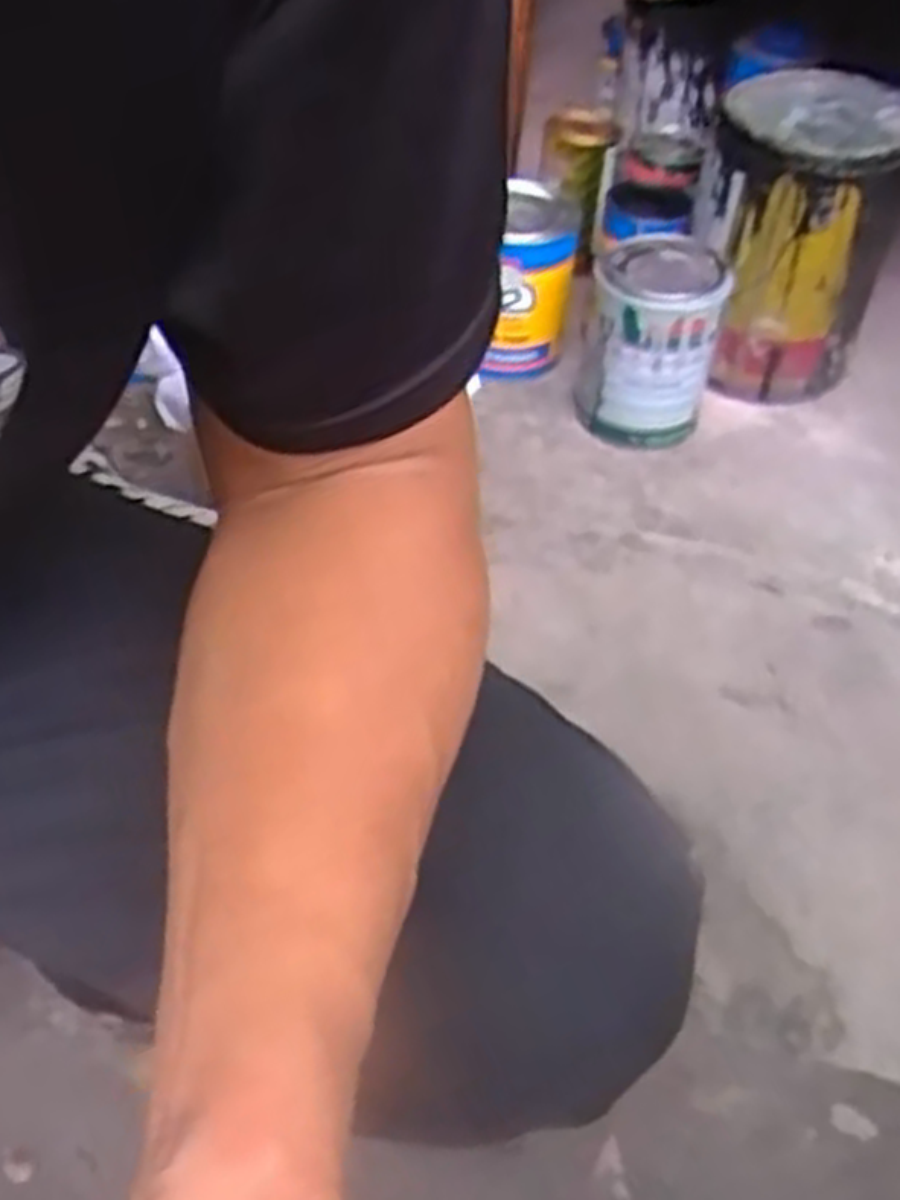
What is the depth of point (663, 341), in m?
0.928
